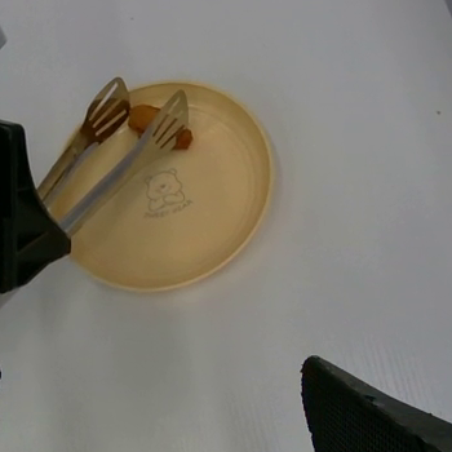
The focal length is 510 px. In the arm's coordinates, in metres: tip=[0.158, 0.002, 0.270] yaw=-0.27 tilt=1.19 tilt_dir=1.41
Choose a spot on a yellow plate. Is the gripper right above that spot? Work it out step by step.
Yellow plate: pixel (187, 213)
Spot straight below the gripper: (233, 415)
Error right in the image ~ -0.032 m
Error up in the image ~ 0.173 m
Image right, in the arm's axes = (cos(yaw), sin(yaw)) = (cos(-0.27), sin(-0.27)) = (0.964, -0.267)
Image up, in the arm's axes = (-sin(yaw), cos(yaw)) = (0.267, 0.964)
Move = error right * image right + error up * image up = -0.032 * (0.964, -0.267) + 0.173 * (0.267, 0.964) = (0.015, 0.175) m
Target = tip + move = (0.158, 0.002) + (0.015, 0.175) = (0.173, 0.177) m
Distance to move = sqrt(0.015**2 + 0.175**2) = 0.176 m
Lined up (within 0.02 m)? 0.176 >= 0.02, so no
